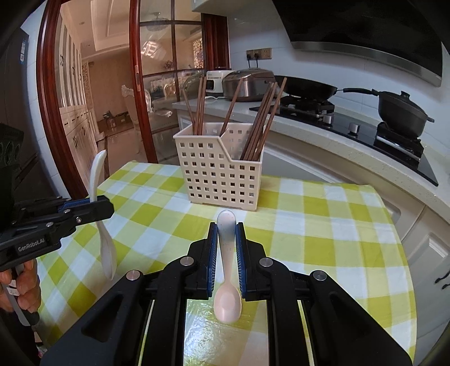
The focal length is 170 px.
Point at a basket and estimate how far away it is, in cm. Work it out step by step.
Pixel: (218, 179)
Edges: (179, 161), (261, 167)
Size in pixels = √((261 − 179)² + (167 − 161)²) = 82 px
Physical size ≈ 14.5 cm
Distance = focal length × physical size ÷ size in pixels = 170 × 14.5 ÷ 82 = 30.1 cm
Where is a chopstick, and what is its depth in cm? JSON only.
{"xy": [260, 146], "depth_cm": 29.8}
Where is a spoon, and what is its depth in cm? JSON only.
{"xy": [227, 300], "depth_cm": 17.4}
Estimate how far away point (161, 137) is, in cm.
145.0
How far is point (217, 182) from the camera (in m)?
0.312
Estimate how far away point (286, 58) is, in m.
0.912
